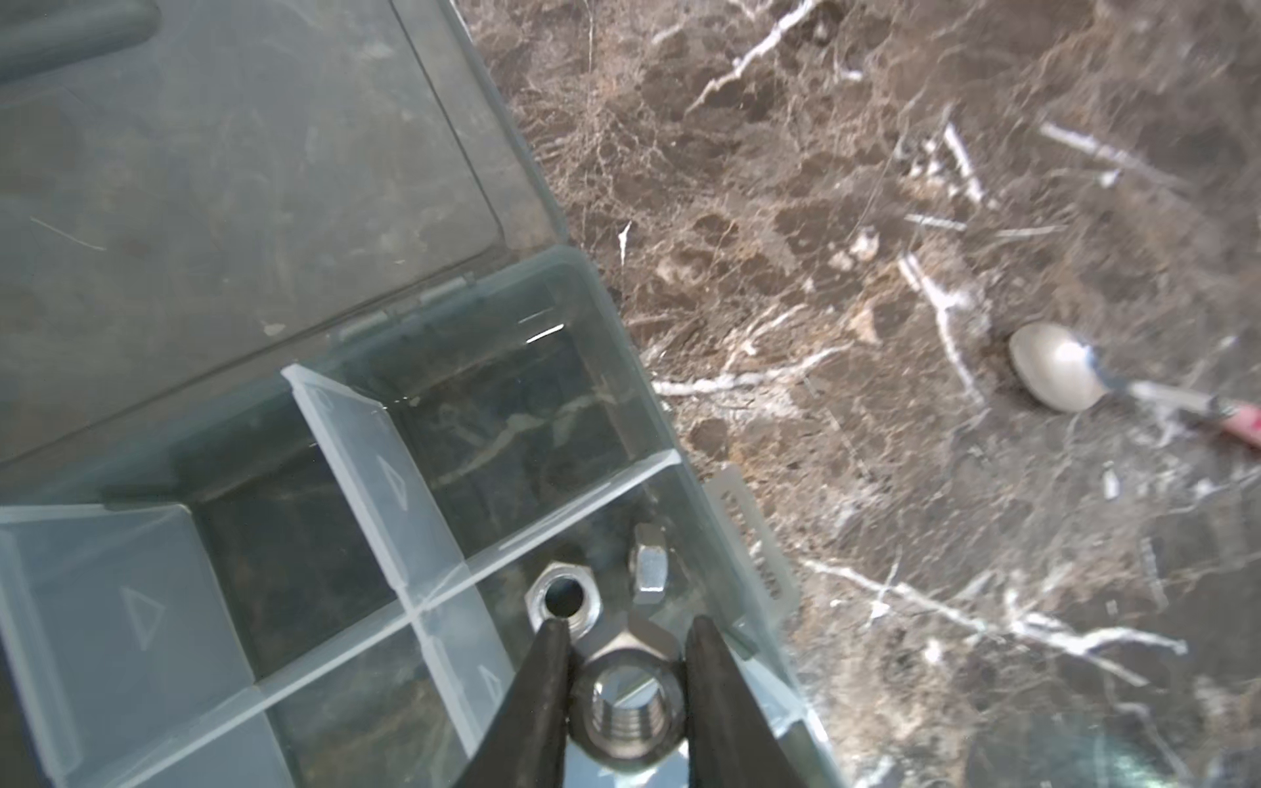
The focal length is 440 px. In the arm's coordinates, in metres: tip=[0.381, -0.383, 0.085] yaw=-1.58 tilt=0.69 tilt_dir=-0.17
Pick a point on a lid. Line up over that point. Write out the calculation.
Lid: pixel (265, 168)
Where the gripper would land: (600, 594)
Offset right in the picture ~ -0.130 m
Offset up in the picture ~ 0.148 m
Picture right, in the arm's axes = (cos(yaw), sin(yaw)) = (cos(-1.58), sin(-1.58)) = (-0.009, -1.000)
Picture up, in the arm's axes = (-sin(yaw), cos(yaw)) = (1.000, -0.009)
Move = offset right * picture right + offset up * picture up = -0.130 * (-0.009, -1.000) + 0.148 * (1.000, -0.009) = (0.149, 0.129) m
New position = tip + move = (0.381, -0.383) + (0.149, 0.129) = (0.530, -0.254) m
Distance to move = sqrt(0.149**2 + 0.129**2) = 0.197 m
Already lined up (within 0.02 m)? 0.197 >= 0.02, so no
